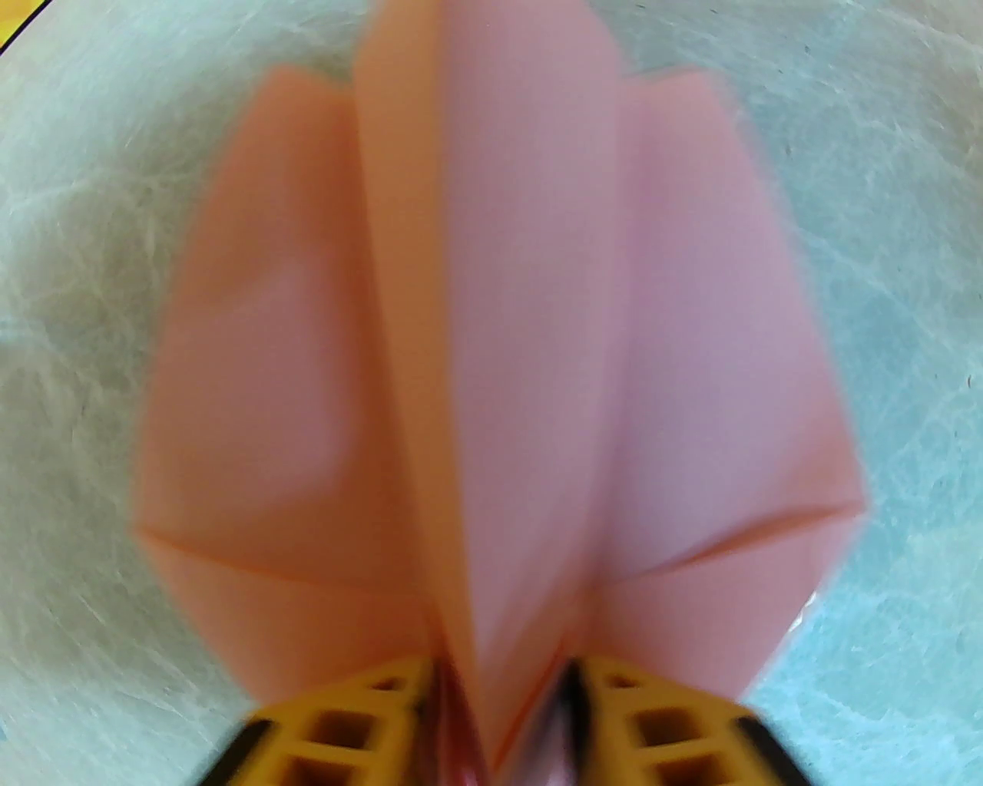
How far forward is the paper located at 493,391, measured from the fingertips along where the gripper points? 23mm.
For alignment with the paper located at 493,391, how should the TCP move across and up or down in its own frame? Right 7mm / up 43mm.
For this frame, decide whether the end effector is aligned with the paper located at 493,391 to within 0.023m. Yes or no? No.
